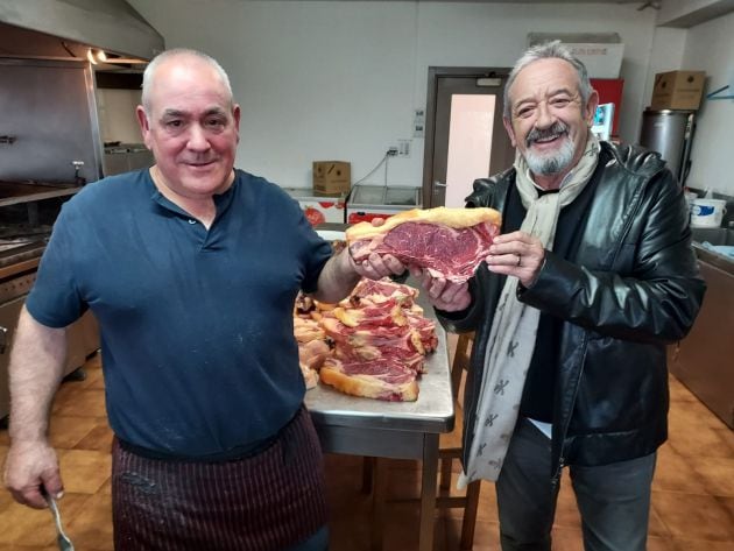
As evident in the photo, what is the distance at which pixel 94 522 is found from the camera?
2.34 m

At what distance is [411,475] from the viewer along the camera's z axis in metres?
2.71

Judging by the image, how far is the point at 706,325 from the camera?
3305mm

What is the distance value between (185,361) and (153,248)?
11.0 inches

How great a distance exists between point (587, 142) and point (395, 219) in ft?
1.89

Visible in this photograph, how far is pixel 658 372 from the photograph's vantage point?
54.6 inches

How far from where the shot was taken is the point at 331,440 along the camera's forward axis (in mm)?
1542

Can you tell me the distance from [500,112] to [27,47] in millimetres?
4352

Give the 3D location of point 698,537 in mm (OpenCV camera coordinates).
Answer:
(1499, 1185, 2297)

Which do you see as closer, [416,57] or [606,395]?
[606,395]

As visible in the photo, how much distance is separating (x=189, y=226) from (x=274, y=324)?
0.32 m

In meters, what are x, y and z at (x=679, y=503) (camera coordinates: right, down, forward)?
(1.55, 1.13, 2.51)

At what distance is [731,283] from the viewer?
10.2ft

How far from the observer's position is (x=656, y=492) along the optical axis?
2.60 metres

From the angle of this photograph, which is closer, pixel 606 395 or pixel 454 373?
pixel 606 395

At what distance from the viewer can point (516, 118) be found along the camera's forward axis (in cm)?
145

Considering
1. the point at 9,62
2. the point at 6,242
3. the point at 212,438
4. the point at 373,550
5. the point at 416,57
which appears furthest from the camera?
the point at 416,57

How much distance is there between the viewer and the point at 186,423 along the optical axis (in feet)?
4.07

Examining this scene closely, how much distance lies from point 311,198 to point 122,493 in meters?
4.46

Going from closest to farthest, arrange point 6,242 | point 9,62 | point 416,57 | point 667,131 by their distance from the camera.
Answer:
point 6,242 → point 9,62 → point 667,131 → point 416,57

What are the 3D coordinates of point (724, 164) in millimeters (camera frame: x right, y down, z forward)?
(3015, -934, 4289)

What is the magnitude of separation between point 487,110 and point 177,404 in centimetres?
524

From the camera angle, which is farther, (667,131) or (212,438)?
(667,131)
